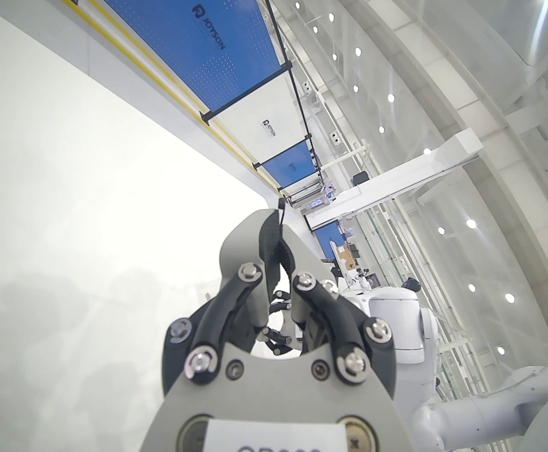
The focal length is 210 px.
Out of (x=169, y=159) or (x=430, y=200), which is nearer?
(x=169, y=159)

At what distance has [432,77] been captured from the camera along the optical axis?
11.859 ft

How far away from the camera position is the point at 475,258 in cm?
445.7

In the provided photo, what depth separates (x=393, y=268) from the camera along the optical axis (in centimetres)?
598.5

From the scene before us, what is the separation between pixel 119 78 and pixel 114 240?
1.793 metres

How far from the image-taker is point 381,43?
14.353ft

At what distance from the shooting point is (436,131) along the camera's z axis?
4084mm

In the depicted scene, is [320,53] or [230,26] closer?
[230,26]

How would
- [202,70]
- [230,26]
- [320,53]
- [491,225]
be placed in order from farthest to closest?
1. [320,53]
2. [491,225]
3. [202,70]
4. [230,26]

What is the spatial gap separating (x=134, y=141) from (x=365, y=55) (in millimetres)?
6557

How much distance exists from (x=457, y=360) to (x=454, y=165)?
472.8 centimetres

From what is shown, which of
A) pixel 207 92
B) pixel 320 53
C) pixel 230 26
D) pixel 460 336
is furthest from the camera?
pixel 320 53

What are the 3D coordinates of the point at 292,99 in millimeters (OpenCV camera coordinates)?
(166, -1651, 2618)

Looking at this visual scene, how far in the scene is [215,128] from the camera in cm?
270.2

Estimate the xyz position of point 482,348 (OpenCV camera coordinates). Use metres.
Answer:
(5.098, 3.076, 4.645)

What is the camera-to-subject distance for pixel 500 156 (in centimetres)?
313.4

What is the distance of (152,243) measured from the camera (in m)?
0.274

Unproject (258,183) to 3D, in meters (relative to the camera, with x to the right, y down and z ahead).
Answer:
(-0.378, -0.800, 3.827)

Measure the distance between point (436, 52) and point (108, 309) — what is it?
19.152ft

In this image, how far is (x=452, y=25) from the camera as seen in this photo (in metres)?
2.945

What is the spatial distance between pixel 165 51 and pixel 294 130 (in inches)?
79.07

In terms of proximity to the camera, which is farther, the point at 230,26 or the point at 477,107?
the point at 477,107

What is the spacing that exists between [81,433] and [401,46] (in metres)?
5.993
